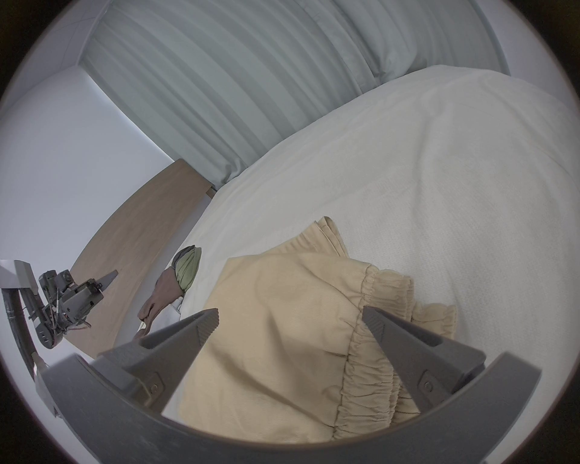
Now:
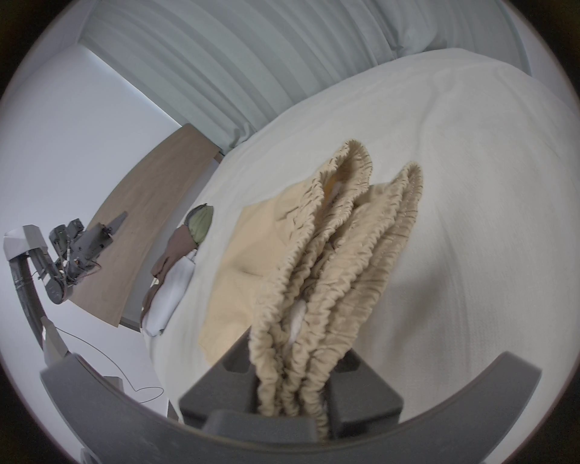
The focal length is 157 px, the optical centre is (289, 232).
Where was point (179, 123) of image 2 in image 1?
[172, 158]
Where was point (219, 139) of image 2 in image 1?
[211, 175]
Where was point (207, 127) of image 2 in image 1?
[200, 162]
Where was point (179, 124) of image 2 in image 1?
[172, 159]
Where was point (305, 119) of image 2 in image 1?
[293, 156]
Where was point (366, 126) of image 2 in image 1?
[356, 164]
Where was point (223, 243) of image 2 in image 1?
[208, 296]
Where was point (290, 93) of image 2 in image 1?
[278, 128]
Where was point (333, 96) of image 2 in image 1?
[320, 130]
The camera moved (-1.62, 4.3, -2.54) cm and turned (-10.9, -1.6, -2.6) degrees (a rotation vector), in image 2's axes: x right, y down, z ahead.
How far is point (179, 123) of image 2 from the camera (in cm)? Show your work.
Same point in image 1: (172, 158)
Lens distortion: too large to triangulate
Depth ≈ 98.9 cm
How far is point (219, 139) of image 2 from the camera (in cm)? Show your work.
Same point in image 1: (211, 175)
Lens distortion: too large to triangulate
Depth ≈ 113.2 cm
